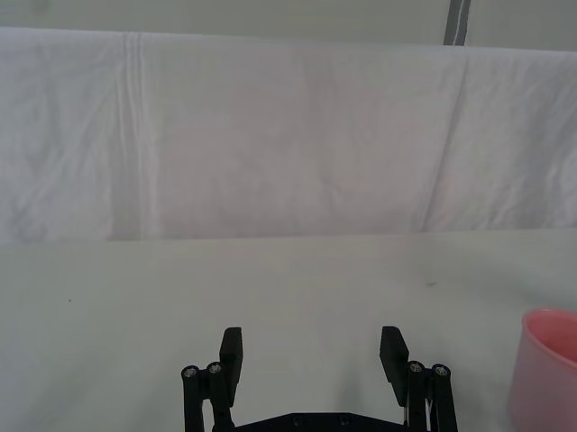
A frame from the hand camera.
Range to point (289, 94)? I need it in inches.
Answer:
20.8 in.
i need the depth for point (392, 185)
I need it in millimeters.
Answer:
616 mm.
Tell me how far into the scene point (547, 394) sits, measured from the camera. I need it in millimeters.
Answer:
242 mm.
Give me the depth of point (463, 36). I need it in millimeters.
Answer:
619 mm.
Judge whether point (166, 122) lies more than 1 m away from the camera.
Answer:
No.
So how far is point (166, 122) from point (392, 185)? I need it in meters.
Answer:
0.380 m.
